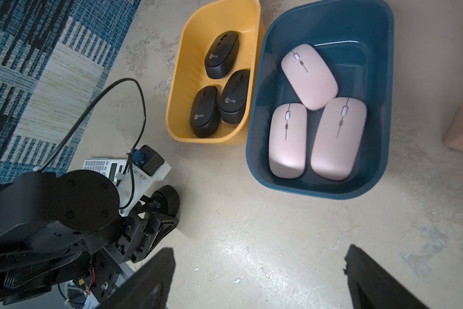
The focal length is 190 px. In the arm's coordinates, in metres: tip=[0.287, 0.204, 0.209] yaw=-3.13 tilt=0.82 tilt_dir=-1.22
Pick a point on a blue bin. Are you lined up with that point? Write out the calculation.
Blue bin: at (347, 26)
Going straight down, the gripper lands at: (304, 234)
Gap right in the image ~ 0.084 m
Gap up in the image ~ 0.275 m
Image right, in the arm's axes = (cos(yaw), sin(yaw)) = (cos(-3.13), sin(-3.13)) = (-1.000, -0.012)
Image up, in the arm's axes = (-sin(yaw), cos(yaw)) = (0.012, -1.000)
Move = gap right * image right + gap up * image up = 0.084 * (-1.000, -0.012) + 0.275 * (0.012, -1.000) = (-0.081, -0.276) m
New position = tip + move = (0.287, 0.204) + (-0.081, -0.276) = (0.206, -0.072) m
Distance to move = sqrt((-0.081)**2 + (-0.276)**2) = 0.288 m
Lined up (within 0.02 m)? 0.288 >= 0.02, so no
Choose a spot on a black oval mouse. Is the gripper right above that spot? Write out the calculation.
Black oval mouse: at (221, 57)
Going straight down, the gripper lands at: (304, 234)
Gap right in the image ~ -0.132 m
Gap up in the image ~ 0.291 m
Image right, in the arm's axes = (cos(yaw), sin(yaw)) = (cos(-3.13), sin(-3.13)) = (-1.000, -0.012)
Image up, in the arm's axes = (-sin(yaw), cos(yaw)) = (0.012, -1.000)
Move = gap right * image right + gap up * image up = -0.132 * (-1.000, -0.012) + 0.291 * (0.012, -1.000) = (0.135, -0.289) m
New position = tip + move = (0.287, 0.204) + (0.135, -0.289) = (0.422, -0.085) m
Distance to move = sqrt(0.135**2 + (-0.289)**2) = 0.319 m
Lined up (within 0.02 m)? 0.319 >= 0.02, so no
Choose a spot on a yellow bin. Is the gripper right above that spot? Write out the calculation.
Yellow bin: at (233, 13)
Going straight down, the gripper lands at: (304, 234)
Gap right in the image ~ -0.100 m
Gap up in the image ~ 0.359 m
Image right, in the arm's axes = (cos(yaw), sin(yaw)) = (cos(-3.13), sin(-3.13)) = (-1.000, -0.012)
Image up, in the arm's axes = (-sin(yaw), cos(yaw)) = (0.012, -1.000)
Move = gap right * image right + gap up * image up = -0.100 * (-1.000, -0.012) + 0.359 * (0.012, -1.000) = (0.104, -0.358) m
New position = tip + move = (0.287, 0.204) + (0.104, -0.358) = (0.391, -0.154) m
Distance to move = sqrt(0.104**2 + (-0.358)**2) = 0.373 m
Lined up (within 0.02 m)? 0.373 >= 0.02, so no
